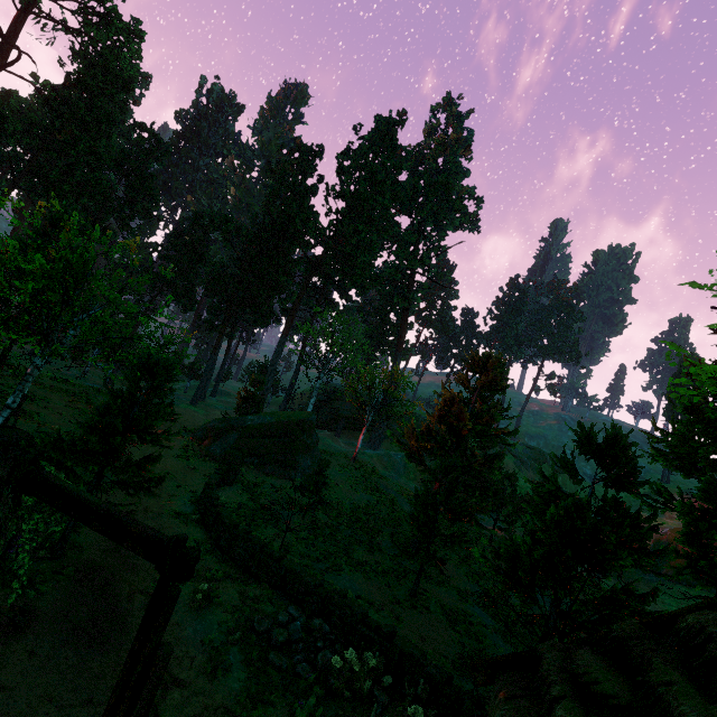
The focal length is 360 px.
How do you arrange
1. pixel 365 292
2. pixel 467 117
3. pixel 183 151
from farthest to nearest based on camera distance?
pixel 183 151 > pixel 467 117 > pixel 365 292

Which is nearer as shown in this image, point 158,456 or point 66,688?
point 66,688

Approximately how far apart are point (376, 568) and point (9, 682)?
13.6m

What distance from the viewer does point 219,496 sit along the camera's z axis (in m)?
17.6

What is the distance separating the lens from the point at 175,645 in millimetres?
8391

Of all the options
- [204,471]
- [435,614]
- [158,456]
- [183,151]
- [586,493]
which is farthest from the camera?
[183,151]

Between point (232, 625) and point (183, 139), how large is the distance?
8866 centimetres

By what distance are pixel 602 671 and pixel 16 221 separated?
1883 centimetres

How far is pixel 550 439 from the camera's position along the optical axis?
77.1 metres

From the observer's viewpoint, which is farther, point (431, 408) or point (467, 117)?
point (431, 408)

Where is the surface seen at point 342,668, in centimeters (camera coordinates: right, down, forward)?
(-40, 761, 881)

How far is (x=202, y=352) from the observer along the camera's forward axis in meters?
66.5

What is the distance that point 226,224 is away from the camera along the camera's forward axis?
44625 mm

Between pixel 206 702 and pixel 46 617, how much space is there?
3.99 m

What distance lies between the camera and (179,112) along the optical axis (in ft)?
234

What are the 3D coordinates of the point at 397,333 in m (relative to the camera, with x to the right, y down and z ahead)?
(6.19, -4.04, 57.41)

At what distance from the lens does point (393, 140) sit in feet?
152

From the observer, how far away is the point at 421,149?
188ft

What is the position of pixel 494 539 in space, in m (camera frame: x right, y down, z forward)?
(11.77, 15.65, 31.00)

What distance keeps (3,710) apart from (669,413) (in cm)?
8541

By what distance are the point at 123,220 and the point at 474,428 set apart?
45.3 meters

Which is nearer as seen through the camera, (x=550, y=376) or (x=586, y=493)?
(x=586, y=493)

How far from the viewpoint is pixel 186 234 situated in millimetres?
45875
